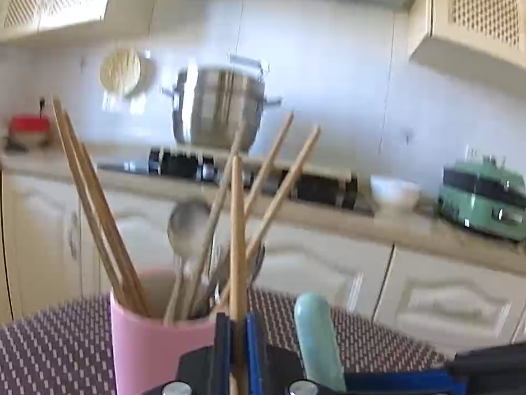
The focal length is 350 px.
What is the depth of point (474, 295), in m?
0.69
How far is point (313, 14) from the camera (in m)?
1.12
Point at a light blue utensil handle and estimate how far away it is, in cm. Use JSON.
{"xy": [314, 330], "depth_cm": 16.3}
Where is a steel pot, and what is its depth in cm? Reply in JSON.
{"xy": [211, 97], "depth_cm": 95.2}
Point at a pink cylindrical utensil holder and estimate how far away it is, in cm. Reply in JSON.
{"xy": [148, 348], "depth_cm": 21.0}
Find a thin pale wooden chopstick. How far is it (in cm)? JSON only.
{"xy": [239, 391], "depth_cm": 10.6}
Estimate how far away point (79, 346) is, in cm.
32.2
